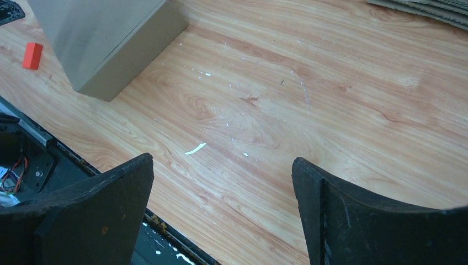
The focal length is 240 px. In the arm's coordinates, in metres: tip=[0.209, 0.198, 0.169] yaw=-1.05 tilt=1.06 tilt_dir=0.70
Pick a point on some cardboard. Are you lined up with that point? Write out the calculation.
Cardboard: at (107, 36)
Where the gripper would land if lowered straight down: (266, 164)
Offset right in the picture ≈ -0.201 m
Offset up in the picture ≈ 0.174 m
Picture right, in the arm's axes = (cos(yaw), sin(yaw)) = (cos(-1.05), sin(-1.05)) = (0.498, -0.867)
Picture up, in the arm's axes = (-sin(yaw), cos(yaw)) = (0.867, 0.498)
Move = offset right * picture right + offset up * picture up = -0.201 * (0.498, -0.867) + 0.174 * (0.867, 0.498) = (0.051, 0.261) m
Target = tip + move = (0.209, 0.198) + (0.051, 0.261) = (0.260, 0.459) m
Distance to move = sqrt(0.051^2 + 0.261^2) = 0.266 m
Lined up (within 0.02 m)? 0.266 >= 0.02, so no
